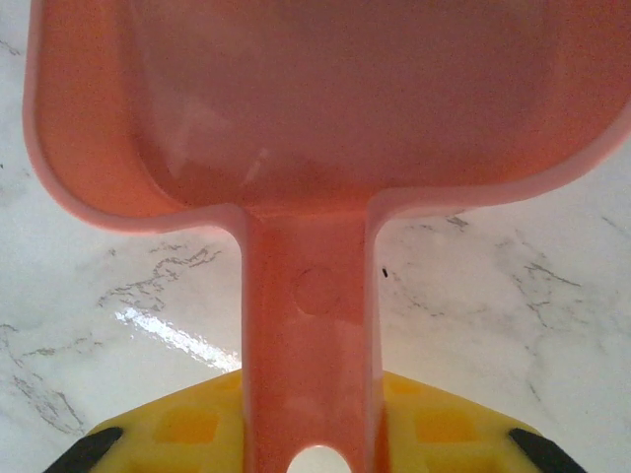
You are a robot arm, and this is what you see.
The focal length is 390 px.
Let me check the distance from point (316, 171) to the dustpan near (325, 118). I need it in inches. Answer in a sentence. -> The direct distance between point (316, 171) and the dustpan near (325, 118) works out to 0.6 inches.
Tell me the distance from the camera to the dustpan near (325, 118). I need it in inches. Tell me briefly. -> The dustpan near (325, 118) sits 4.2 inches from the camera.
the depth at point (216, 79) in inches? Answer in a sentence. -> From the look of it, point (216, 79) is 4.4 inches from the camera.
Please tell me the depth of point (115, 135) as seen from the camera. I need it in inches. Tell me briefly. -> From the lens, point (115, 135) is about 4.4 inches away.
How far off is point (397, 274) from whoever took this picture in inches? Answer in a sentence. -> From where the picture was taken, point (397, 274) is about 4.2 inches away.
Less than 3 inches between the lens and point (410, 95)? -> No.
